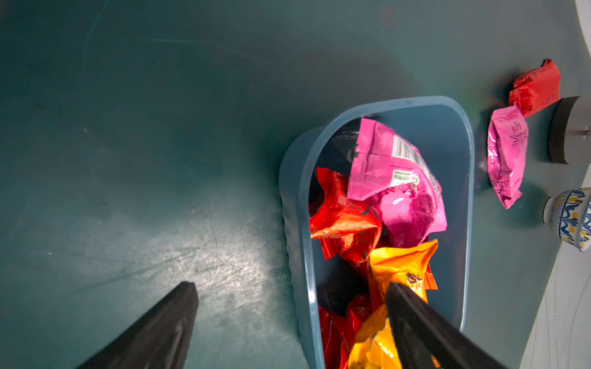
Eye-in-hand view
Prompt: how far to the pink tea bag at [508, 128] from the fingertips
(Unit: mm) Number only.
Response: 350

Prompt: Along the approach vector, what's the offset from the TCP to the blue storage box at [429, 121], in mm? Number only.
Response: 108

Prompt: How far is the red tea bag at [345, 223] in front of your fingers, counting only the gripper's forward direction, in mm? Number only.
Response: 52

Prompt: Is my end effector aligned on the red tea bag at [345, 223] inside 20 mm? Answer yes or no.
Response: No.

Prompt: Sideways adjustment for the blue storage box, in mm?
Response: 111 to the right

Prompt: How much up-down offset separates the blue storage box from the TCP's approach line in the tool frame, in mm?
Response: 52 up

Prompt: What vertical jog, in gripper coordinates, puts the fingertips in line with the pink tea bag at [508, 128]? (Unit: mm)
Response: 22 up

